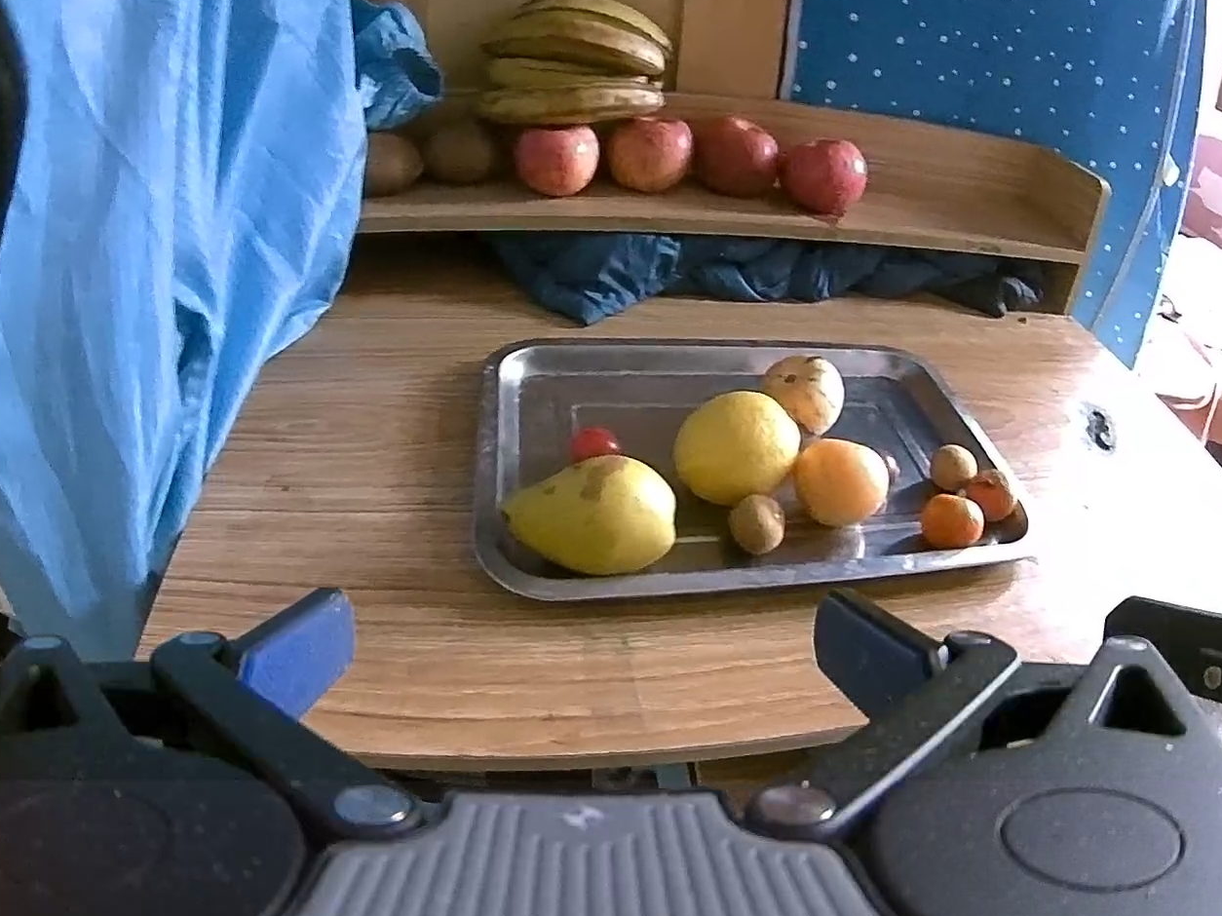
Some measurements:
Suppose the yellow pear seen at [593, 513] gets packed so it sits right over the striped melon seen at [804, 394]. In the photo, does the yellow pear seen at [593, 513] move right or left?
right

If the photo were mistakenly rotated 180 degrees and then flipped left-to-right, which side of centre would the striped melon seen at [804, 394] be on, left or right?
right

